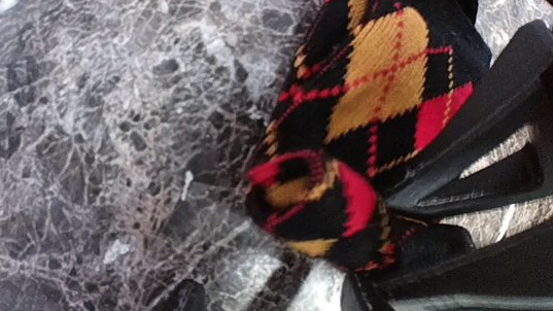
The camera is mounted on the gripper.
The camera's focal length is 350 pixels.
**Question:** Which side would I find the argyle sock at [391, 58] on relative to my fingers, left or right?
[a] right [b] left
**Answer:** [a] right

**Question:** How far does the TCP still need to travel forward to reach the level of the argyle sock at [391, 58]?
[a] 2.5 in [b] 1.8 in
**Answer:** [b] 1.8 in

